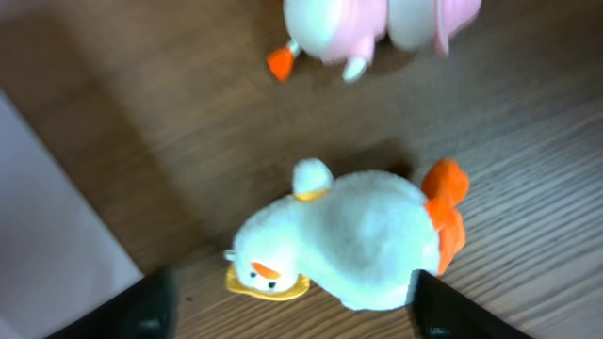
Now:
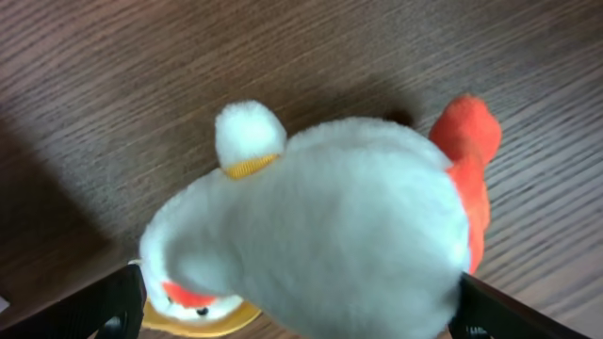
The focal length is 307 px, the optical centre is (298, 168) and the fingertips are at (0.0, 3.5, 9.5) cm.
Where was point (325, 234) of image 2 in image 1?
[355, 236]
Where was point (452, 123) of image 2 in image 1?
[434, 177]
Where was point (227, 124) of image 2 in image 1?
[300, 170]
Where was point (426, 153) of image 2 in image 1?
[414, 194]
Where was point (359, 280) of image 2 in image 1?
[370, 259]
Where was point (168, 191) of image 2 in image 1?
[250, 209]
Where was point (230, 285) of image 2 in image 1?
[297, 266]
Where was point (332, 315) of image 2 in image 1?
[356, 277]
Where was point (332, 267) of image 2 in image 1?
[359, 254]
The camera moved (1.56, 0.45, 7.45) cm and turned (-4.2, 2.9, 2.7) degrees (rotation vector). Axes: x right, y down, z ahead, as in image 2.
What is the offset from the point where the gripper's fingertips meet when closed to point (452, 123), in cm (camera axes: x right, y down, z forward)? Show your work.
Match in image 1: (434, 177)
Lens distortion: small
With the camera's turn undone = (434, 177) rotated by (4.2, -2.9, -2.7) degrees = (416, 149)
Shift in x = 416 - 452 = -36 px
Pixels from centre = 416 - 298 = 118 px
Depth = (focal length · move right - pixels from centre · move ahead) / shift = (307 · 1.56 - 118 · 7.45) / (-36) = (478.92 - 879.1) / (-36) = -400.18 / (-36) = 11.1 cm
Right of the camera = (x - centre x) · depth / focal length = (452 - 298) · 11.1 / 307 = 5.6 cm
Down from the camera = (y - centre y) · depth / focal length = (123 - 168) · 11.1 / 307 = -1.6 cm
From the fingertips = (right, down, depth) - fingertips = (5.6, -1.6, 11.1) - (0.0, 3.5, 9.5) = (5.6, -5.1, 1.6) cm
Between the fingers? no
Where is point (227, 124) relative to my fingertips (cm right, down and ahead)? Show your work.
Match in image 1: (300, 170)
Lens distortion: small
With the camera's turn undone = (300, 170) rotated by (4.2, -2.9, -2.7) degrees = (284, 148)
Shift in x = 284 - 227 = 57 px
Pixels from centre = 284 - 298 = -14 px
Depth = (focal length · move right - pixels from centre · move ahead) / shift = (307 · 1.56 - (-14) · 7.45) / 57 = (478.92 - (-104.3)) / 57 = 583.22 / 57 = 10.2 cm
Right of the camera = (x - centre x) · depth / focal length = (227 - 298) · 10.2 / 307 = -2.4 cm
Down from the camera = (y - centre y) · depth / focal length = (124 - 168) · 10.2 / 307 = -1.5 cm
From the fingertips = (right, down, depth) - fingertips = (-2.4, -1.5, 10.2) - (0.0, 3.5, 9.5) = (-2.4, -5.0, 0.7) cm
Between the fingers? no
